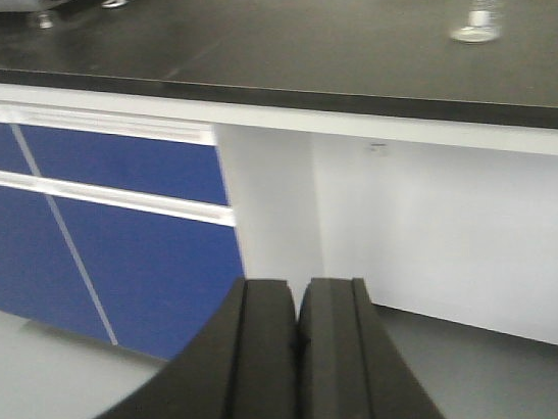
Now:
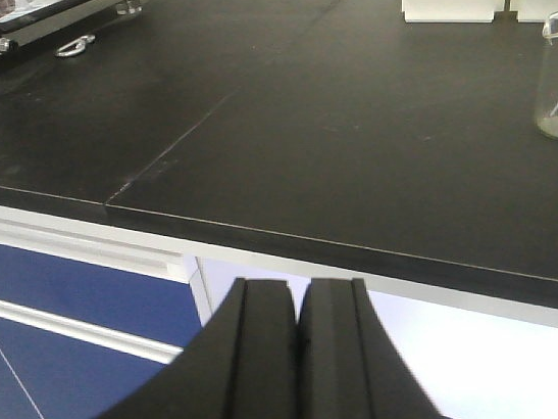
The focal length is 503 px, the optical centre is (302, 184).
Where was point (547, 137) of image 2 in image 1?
[457, 41]
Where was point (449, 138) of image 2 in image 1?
[391, 43]
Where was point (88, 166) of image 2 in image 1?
[145, 64]
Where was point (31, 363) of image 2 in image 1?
[85, 240]
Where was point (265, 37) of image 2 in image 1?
out of view
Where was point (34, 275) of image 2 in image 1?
[98, 156]
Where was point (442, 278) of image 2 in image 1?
[374, 106]
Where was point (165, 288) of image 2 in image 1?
[199, 152]
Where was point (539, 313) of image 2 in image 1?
[429, 122]
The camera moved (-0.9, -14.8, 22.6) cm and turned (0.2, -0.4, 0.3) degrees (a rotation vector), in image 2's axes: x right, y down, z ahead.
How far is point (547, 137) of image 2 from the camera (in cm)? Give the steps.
Same point in image 1: (457, 41)
Lens distortion: small
Without the rotation = (457, 41) rotated by (-0.2, 0.4, -0.3) degrees = (460, 42)
Shift in y = 42 - 137 = -95 px
Pixels from centre = 42 - 184 = -142 px
Depth = (focal length * move down - pixels from centre * move ahead) / shift = (503 * (-14.8) - (-142) * 22.6) / (-95) = (-7444.4 - (-3209.2)) / (-95) = -4235.2 / (-95) = 44.6 cm
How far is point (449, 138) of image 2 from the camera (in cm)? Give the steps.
Same point in image 1: (391, 43)
Lens distortion: small
Without the rotation = (391, 43) rotated by (-0.2, 0.4, -0.3) degrees = (394, 44)
Shift in y = 44 - 138 = -94 px
Pixels from centre = 44 - 184 = -140 px
Depth = (focal length * move down - pixels from centre * move ahead) / shift = (503 * (-14.8) - (-140) * 22.6) / (-94) = (-7444.4 - (-3164)) / (-94) = -4280.4 / (-94) = 45.5 cm
